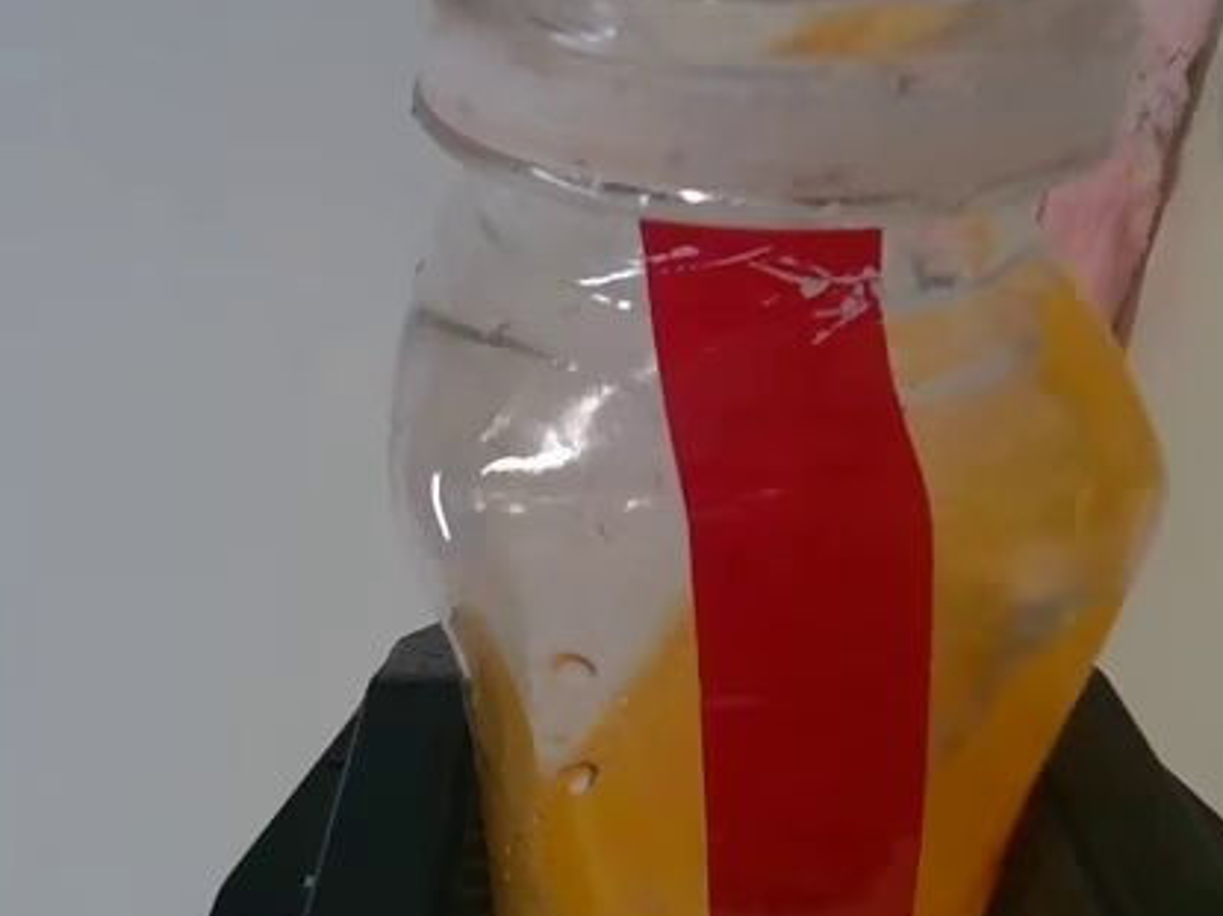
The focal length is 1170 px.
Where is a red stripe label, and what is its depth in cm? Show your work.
Pixel: (803, 484)
Edges: (704, 733), (927, 722)
Apparent size = √((927 - 704)² + (733 - 722)²) = 223 px
True size ≈ 1.2 cm
Depth = focal length × true size / apparent size = 1170 × 1.2 / 223 = 6.3 cm
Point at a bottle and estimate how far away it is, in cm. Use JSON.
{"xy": [738, 519], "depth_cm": 6.0}
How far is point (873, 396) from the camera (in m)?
0.06
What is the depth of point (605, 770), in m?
0.06
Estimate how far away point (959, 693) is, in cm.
6.1
